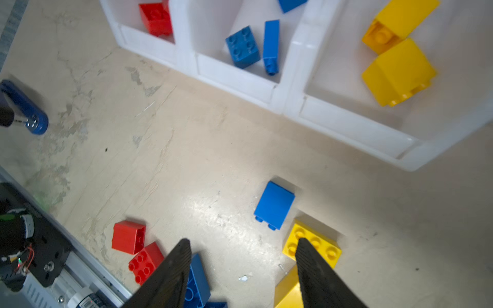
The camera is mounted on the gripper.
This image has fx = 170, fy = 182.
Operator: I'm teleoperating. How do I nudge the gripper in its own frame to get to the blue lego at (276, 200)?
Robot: The TCP reaches the blue lego at (276, 200) after a tool-frame translation of 3.7 cm to the right, 4.2 cm down and 8.4 cm forward.
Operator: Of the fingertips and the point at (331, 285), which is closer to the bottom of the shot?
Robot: The point at (331, 285) is closer to the bottom edge than the fingertips.
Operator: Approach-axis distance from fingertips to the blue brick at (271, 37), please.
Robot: 15.2 cm.
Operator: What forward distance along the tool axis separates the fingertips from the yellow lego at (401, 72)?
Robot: About 10.0 cm, forward only.
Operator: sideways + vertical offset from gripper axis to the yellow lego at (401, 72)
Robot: Aligning the claw with the yellow lego at (401, 72) in the gripper frame takes 13.8 cm to the right and 7.7 cm up.
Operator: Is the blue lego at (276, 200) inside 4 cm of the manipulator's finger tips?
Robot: no
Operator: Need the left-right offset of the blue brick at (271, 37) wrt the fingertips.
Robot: 3.2 cm to the right, roughly.
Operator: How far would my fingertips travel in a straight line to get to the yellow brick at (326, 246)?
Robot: The yellow brick at (326, 246) is 11.7 cm away.
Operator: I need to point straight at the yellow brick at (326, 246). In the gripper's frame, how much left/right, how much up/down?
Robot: The gripper should go 8.2 cm to the right and 6.6 cm down.
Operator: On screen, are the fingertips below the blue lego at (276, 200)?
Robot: Yes.
